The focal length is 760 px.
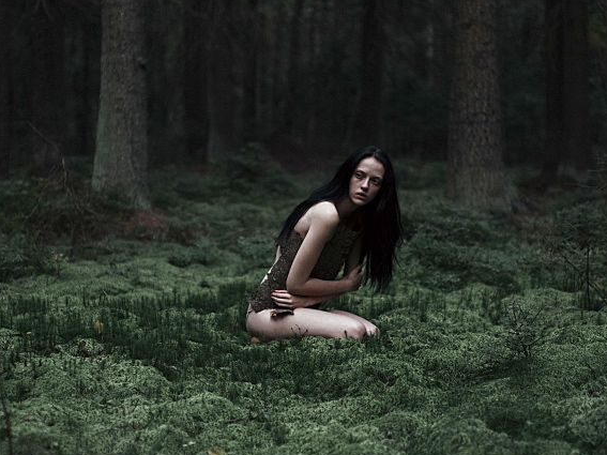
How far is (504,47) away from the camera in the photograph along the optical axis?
101ft

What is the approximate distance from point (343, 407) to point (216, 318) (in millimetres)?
2201

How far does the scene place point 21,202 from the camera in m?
10.0

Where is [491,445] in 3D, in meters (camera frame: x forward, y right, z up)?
(3.73, 0.91, -1.06)

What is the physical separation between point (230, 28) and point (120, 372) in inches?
653

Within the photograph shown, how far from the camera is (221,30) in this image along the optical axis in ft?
59.7

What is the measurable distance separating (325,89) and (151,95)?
10.1 meters

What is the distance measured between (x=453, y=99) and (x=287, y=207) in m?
3.86

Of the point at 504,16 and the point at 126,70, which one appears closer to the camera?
the point at 126,70

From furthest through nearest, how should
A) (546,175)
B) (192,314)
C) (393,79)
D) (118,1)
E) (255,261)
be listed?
(393,79)
(546,175)
(118,1)
(255,261)
(192,314)

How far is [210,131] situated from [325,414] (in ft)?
56.0

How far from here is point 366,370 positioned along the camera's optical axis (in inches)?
192

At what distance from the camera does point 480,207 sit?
11475 millimetres

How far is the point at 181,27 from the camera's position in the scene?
72.6 feet

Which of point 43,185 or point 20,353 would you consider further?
point 43,185

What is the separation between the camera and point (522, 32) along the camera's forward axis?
24.3 meters

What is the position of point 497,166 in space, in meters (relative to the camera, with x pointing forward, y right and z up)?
(11.74, 2.94, 0.92)

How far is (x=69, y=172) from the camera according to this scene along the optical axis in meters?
9.99

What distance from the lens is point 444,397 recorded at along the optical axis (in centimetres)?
445

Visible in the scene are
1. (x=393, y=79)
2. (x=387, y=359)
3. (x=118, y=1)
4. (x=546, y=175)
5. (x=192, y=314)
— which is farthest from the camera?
(x=393, y=79)

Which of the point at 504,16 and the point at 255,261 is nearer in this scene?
the point at 255,261

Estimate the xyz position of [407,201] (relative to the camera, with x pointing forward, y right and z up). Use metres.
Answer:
(13.95, 1.88, 0.46)

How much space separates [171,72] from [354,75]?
41.4ft
